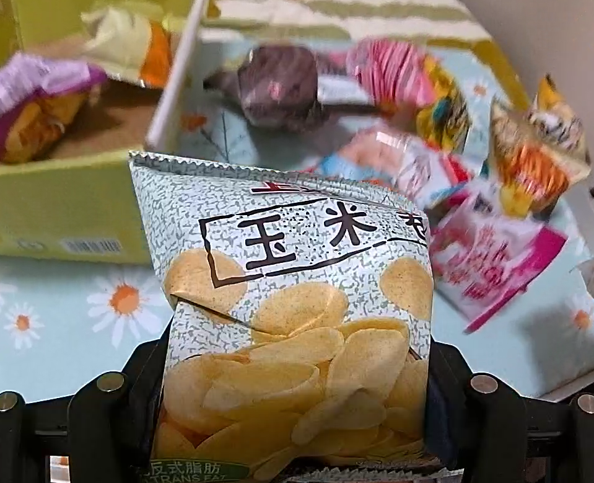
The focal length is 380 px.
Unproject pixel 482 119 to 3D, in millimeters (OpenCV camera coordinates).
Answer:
(215, -137, 387)

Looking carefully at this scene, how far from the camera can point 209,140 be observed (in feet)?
1.046

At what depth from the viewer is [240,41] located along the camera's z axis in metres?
0.395

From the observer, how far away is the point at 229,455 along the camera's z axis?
7.2 cm

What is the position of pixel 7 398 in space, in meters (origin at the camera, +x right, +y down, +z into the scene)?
(-0.066, 0.038, 0.063)

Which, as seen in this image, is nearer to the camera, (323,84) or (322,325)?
(322,325)

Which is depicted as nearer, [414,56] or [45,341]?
[45,341]

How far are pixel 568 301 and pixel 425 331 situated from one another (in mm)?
301

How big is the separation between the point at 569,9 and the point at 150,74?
97.0 centimetres

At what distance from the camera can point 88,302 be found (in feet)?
0.807

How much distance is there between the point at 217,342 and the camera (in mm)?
82

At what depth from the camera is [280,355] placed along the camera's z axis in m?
0.081

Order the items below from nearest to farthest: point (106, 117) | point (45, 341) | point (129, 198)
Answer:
point (129, 198)
point (45, 341)
point (106, 117)

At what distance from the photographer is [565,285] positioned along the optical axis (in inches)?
11.73

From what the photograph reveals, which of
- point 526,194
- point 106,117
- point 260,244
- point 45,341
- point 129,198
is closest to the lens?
point 260,244

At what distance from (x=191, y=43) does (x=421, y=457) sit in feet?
0.774

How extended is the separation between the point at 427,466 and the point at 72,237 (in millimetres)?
232

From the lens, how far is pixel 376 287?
0.094 metres

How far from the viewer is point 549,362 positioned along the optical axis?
0.863 feet

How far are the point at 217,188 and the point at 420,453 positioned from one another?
89 mm

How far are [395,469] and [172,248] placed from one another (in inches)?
3.22

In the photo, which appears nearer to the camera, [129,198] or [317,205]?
[317,205]

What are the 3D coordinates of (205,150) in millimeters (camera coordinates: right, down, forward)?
(-78, -77, 313)
